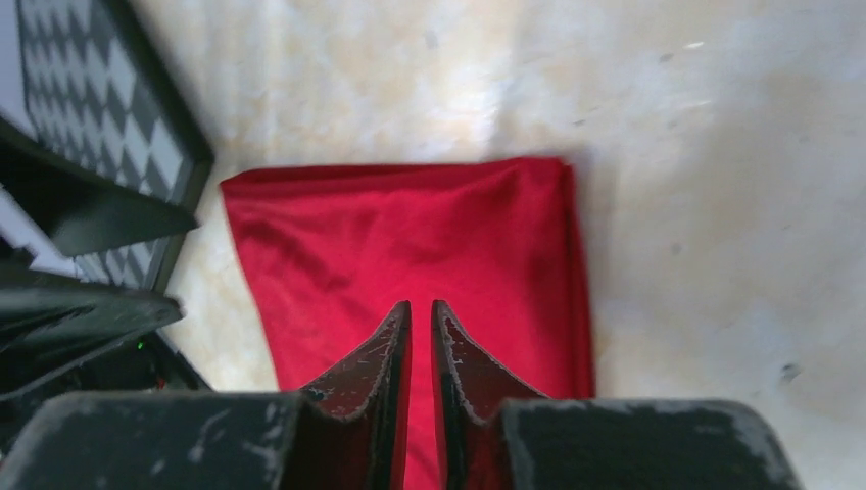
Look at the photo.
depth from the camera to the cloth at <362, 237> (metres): 0.217
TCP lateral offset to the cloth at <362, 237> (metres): 0.031 left
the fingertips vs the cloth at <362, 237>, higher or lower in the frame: lower
